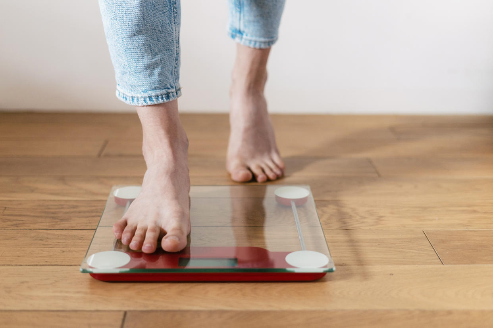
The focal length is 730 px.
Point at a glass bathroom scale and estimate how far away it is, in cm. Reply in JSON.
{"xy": [222, 238], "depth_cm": 94.5}
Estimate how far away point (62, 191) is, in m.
1.111
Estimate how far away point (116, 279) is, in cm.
87.0
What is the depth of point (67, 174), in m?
1.183
